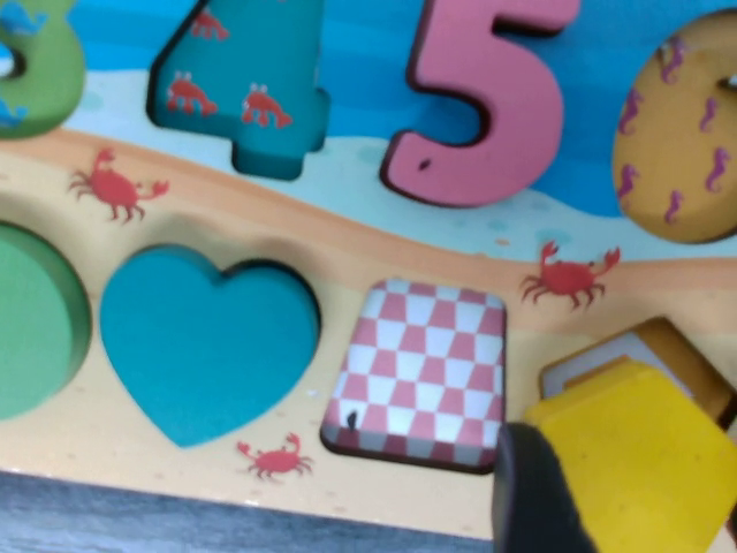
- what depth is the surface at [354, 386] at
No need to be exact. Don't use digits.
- twelve centimetres
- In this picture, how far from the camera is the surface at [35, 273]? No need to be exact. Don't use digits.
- eleven centimetres
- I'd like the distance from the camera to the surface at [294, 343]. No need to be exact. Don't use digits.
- eleven centimetres
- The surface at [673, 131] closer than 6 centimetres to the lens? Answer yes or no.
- no
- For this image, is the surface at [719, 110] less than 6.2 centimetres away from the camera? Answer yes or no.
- no
